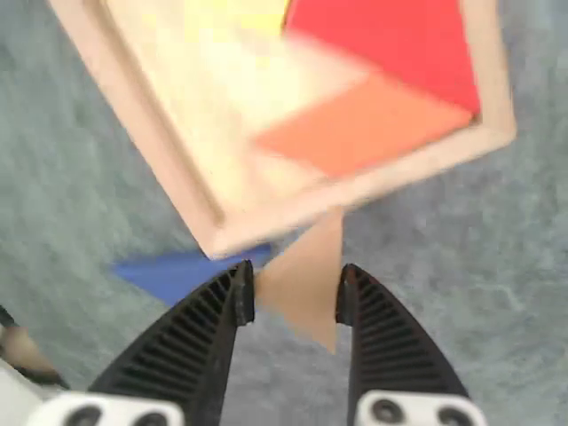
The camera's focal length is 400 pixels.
[request] Tell me how far into the scene the spot at pixel <206, 345> sits, measured from the camera.
(1) 17 centimeters
(2) 9 centimeters
[reply] 2
[request] Out of the spot at pixel <380, 153> and the spot at pixel <319, 40>, which one is the farther away?
(1) the spot at pixel <319, 40>
(2) the spot at pixel <380, 153>
[reply] 2
[request] Less than 10 centimeters from the camera: is that where the spot at pixel <343, 348> is?
(1) Yes
(2) No
[reply] 2
[request] Tell me how far into the scene the spot at pixel <480, 360> sits, measured from the camera.
(1) 45 centimeters
(2) 10 centimeters
(3) 21 centimeters
(4) 96 centimeters
[reply] 3
[request] Tell me the distance from the viewpoint to the spot at pixel <264, 59>.
(1) 29 centimeters
(2) 62 centimeters
(3) 132 centimeters
(4) 14 centimeters
[reply] 4
[request] Measure how far the spot at pixel <264, 59> and the spot at pixel <343, 348> are from each other.
(1) 14 centimeters
(2) 23 centimeters
[reply] 1
[request] What depth does the camera see the spot at pixel <524, 77> at?
(1) 21 centimeters
(2) 32 centimeters
(3) 14 centimeters
(4) 10 centimeters
[reply] 3
